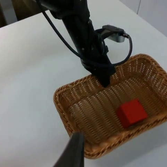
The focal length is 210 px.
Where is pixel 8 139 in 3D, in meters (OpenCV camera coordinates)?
(-0.186, 0.140, 0.524)

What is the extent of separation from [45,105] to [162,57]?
40.3 centimetres

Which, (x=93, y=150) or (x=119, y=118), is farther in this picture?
(x=119, y=118)

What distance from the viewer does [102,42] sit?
480mm

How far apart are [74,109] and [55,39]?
29.1 centimetres

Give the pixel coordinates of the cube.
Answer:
(131, 112)

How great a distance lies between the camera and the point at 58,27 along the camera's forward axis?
778 millimetres

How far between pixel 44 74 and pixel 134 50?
1.005 ft

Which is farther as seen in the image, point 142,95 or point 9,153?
point 142,95

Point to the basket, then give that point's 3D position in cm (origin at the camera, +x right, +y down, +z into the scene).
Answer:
(59, 102), at (-5.9, 4.7, 50.7)

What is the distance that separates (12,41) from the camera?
0.734 metres

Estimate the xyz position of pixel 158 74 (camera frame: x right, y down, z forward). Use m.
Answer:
(0.202, -0.025, 0.576)

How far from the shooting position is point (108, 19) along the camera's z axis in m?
0.806

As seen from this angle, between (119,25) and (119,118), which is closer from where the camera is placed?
(119,118)

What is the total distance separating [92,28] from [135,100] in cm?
20.1

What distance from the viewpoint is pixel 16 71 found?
65.6cm

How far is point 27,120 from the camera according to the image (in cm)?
55.7

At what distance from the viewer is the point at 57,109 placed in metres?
0.497

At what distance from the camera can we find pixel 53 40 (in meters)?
0.739
